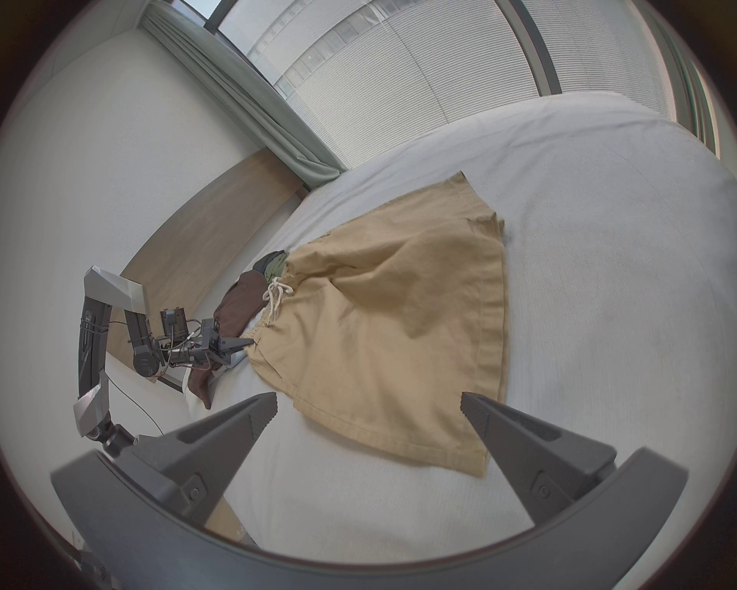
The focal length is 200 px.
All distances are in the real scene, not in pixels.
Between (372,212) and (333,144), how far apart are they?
107.7cm

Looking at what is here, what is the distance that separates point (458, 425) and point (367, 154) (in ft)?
4.64

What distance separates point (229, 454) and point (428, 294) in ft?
0.65

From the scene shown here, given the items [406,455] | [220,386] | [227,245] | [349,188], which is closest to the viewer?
[406,455]

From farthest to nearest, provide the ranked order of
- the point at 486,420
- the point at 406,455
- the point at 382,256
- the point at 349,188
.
the point at 349,188
the point at 382,256
the point at 406,455
the point at 486,420

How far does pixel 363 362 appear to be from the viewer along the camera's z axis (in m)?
0.21

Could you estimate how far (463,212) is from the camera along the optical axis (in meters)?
0.26

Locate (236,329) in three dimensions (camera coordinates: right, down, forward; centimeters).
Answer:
(-33.0, 8.5, 44.3)

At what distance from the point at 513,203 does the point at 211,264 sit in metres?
1.15

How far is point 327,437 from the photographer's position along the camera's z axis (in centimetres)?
18.1

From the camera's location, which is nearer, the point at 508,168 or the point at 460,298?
the point at 460,298

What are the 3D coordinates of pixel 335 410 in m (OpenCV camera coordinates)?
(-0.032, 0.116, 0.183)

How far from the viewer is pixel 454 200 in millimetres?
297

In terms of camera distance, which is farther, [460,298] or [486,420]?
[460,298]

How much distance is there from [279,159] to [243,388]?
4.762 feet

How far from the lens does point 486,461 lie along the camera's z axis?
100 mm

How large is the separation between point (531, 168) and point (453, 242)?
26.3cm

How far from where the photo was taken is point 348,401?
0.18 meters

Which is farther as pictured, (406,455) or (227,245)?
(227,245)

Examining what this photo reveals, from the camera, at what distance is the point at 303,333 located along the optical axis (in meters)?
0.32

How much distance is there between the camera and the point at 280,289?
0.42 m

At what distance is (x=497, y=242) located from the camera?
0.566 ft

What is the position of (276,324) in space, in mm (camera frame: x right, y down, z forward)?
(-181, 57, 374)
